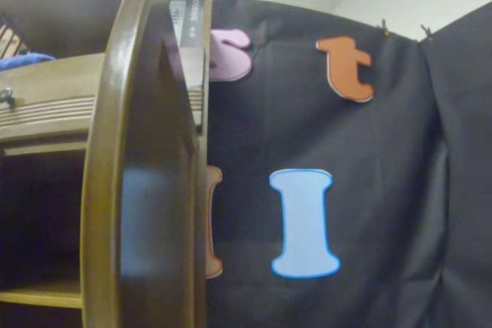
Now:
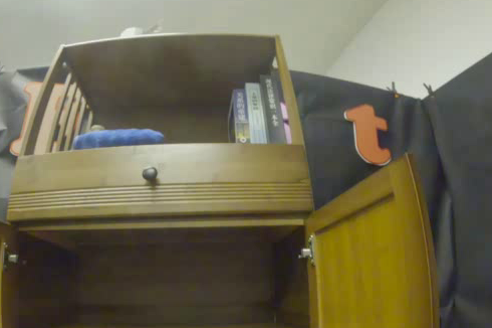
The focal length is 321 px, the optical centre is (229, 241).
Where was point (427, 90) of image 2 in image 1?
[425, 31]
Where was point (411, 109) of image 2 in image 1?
[404, 49]
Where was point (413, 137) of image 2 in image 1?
[404, 78]
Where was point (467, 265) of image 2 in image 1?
[460, 232]
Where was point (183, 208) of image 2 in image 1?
[31, 131]
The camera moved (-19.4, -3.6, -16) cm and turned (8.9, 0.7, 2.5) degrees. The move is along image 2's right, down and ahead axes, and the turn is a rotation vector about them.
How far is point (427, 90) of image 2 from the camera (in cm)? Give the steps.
Match in image 1: (425, 31)
Lens distortion: too large to triangulate
Estimated depth ≈ 115.9 cm
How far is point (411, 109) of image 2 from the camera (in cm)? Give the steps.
Match in image 1: (404, 49)
Lens distortion: too large to triangulate
Estimated depth ≈ 114.9 cm
